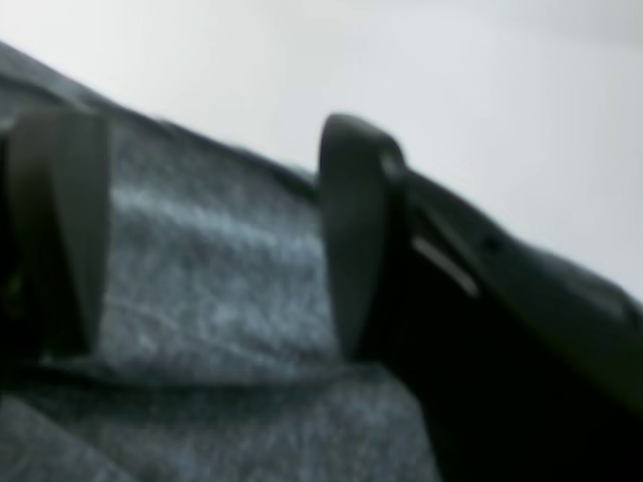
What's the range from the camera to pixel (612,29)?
13.2 inches
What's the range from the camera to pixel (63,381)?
7.0 inches
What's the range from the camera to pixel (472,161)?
10.7 inches
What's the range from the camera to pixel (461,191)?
10.4 inches
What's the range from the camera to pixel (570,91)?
12.2 inches
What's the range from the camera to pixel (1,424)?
6.6 inches
